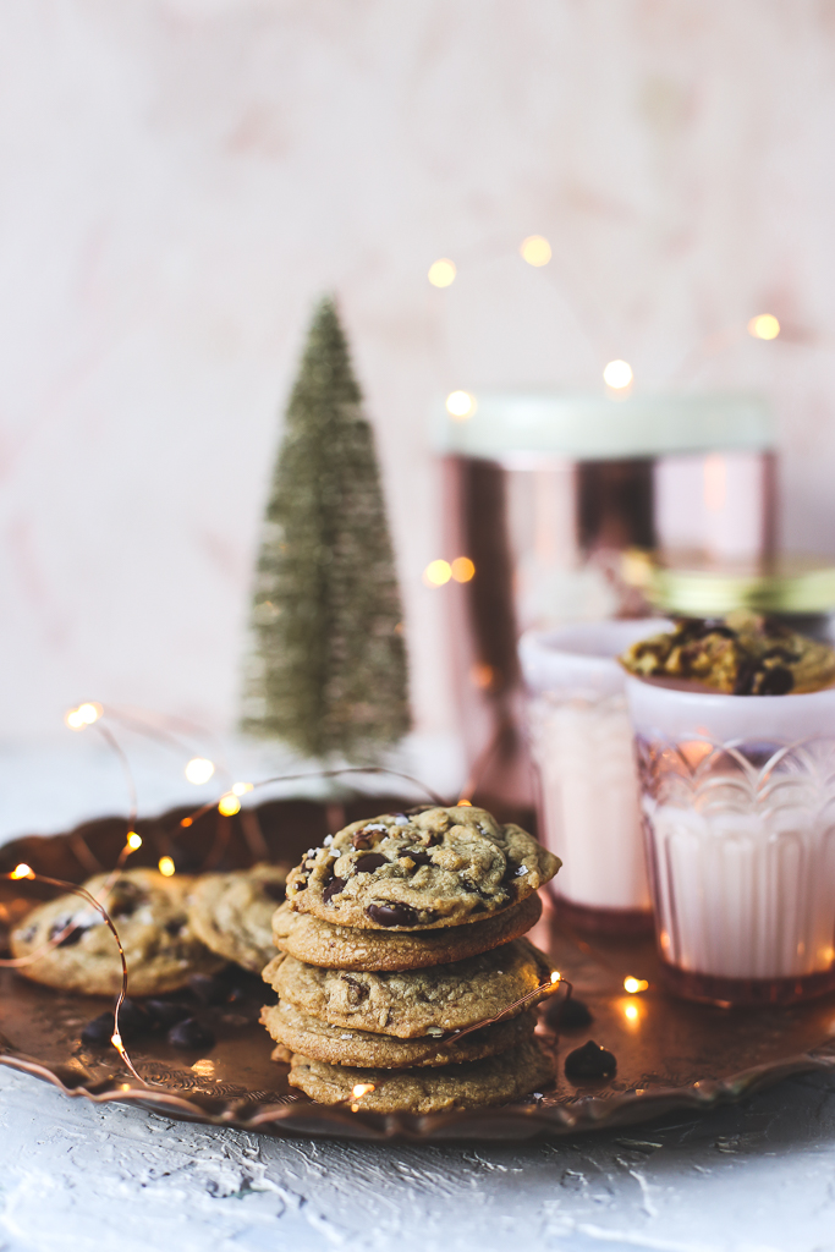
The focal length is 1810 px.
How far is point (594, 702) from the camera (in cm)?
59.4
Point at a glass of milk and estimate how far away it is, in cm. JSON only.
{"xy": [587, 770], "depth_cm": 60.6}
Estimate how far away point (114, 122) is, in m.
0.81
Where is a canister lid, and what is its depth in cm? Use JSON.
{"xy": [600, 424], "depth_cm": 69.9}
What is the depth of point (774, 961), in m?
0.54
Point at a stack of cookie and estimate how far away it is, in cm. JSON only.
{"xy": [412, 962], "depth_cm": 48.2}
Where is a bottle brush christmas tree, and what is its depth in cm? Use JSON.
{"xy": [328, 574], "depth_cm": 71.3}
